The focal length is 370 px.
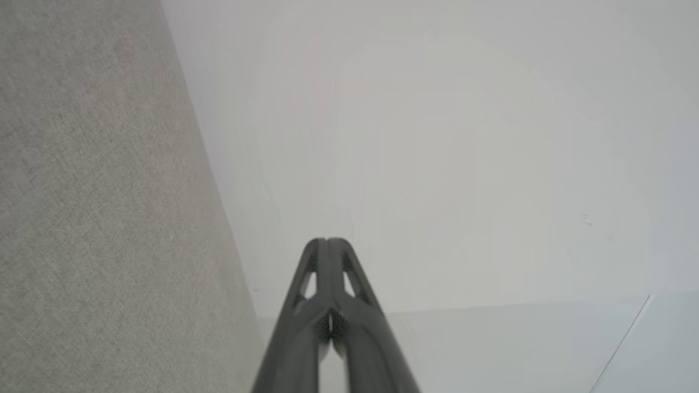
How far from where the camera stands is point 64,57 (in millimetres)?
186

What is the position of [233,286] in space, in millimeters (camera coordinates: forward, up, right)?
(441, -109, -142)

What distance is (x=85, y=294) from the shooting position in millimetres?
189

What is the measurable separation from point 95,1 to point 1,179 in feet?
0.458

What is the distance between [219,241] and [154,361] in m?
0.167

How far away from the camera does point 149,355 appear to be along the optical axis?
24.4 cm

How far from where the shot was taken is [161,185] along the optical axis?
280 millimetres

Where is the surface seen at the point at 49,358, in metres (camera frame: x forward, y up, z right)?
(0.164, -0.079, -0.144)

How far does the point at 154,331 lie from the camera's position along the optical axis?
25.2 centimetres

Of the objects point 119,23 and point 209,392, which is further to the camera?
point 209,392

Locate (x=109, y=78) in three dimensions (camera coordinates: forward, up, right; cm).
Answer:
(22.6, 7.7, -15.6)

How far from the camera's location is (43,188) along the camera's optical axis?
0.544ft

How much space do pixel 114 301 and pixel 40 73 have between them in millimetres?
133

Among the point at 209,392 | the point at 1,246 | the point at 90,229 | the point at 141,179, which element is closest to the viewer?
the point at 1,246

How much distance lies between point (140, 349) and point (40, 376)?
78mm

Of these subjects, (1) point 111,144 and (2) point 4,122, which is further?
(1) point 111,144

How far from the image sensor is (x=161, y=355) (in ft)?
0.852

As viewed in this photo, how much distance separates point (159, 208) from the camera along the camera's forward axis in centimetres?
27.2

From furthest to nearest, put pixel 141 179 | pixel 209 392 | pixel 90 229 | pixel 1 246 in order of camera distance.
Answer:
pixel 209 392
pixel 141 179
pixel 90 229
pixel 1 246

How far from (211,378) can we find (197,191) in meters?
0.181

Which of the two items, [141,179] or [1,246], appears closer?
[1,246]

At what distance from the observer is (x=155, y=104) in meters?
0.285

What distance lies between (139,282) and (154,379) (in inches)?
2.80
